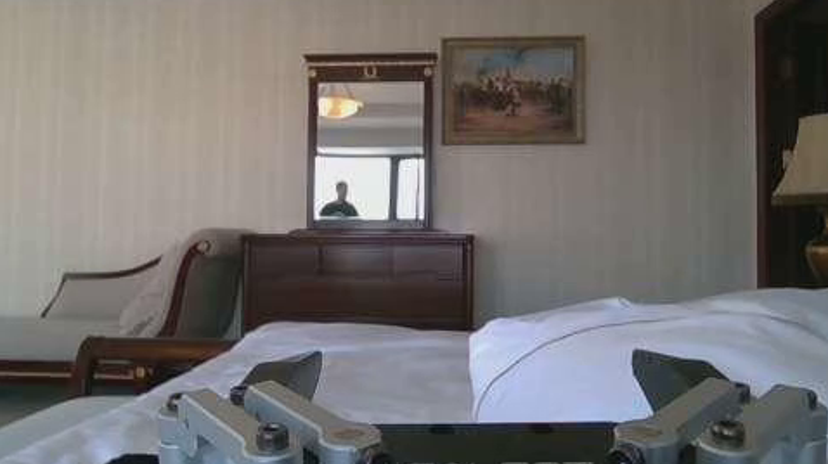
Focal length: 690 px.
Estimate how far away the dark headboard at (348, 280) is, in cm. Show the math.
True size ≈ 112.8 cm
Opposite edges: (243, 281), (471, 279)
Apparent size = √((471 - 243)² + (281 - 279)²) = 228 px
Depth = focal length × true size / apparent size = 690 × 112.8 / 228 = 341.4 cm
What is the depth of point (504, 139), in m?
3.805
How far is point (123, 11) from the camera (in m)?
3.944
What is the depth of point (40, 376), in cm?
325.7
